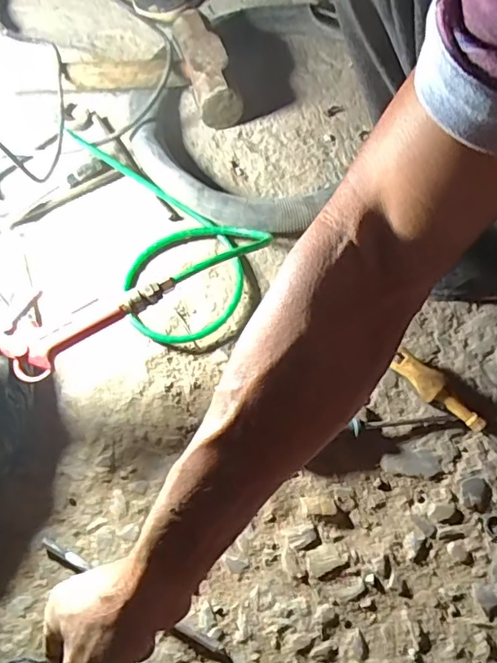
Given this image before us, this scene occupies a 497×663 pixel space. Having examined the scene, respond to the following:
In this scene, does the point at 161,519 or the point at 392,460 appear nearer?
the point at 161,519

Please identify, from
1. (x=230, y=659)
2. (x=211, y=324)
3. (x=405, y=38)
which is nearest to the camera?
(x=405, y=38)

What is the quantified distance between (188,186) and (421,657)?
0.53 meters

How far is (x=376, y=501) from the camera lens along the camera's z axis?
526 millimetres

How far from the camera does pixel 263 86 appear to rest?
801 mm

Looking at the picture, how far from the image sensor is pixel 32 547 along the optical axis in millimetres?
498

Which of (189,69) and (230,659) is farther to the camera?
(189,69)

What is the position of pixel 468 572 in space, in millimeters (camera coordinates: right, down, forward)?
(208, 228, 499)

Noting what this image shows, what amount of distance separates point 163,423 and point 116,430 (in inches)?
1.88

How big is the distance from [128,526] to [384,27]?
0.45 m

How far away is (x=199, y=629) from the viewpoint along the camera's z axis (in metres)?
0.47

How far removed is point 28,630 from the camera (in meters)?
0.47

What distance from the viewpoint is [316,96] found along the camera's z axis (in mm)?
738

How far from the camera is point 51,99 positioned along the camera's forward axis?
0.68m

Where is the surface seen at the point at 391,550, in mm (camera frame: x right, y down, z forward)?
(137, 210, 506)

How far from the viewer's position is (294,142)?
0.70 meters

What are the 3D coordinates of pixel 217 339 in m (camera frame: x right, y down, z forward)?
(-0.034, 0.010, 0.586)

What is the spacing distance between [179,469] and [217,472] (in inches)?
1.02

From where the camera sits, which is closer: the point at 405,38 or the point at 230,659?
the point at 405,38

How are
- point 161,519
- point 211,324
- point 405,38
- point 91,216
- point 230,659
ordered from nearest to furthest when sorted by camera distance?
1. point 405,38
2. point 161,519
3. point 230,659
4. point 211,324
5. point 91,216

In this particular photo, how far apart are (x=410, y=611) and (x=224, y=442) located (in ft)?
0.98

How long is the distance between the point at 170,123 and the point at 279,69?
211 millimetres

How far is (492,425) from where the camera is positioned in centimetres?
54.6
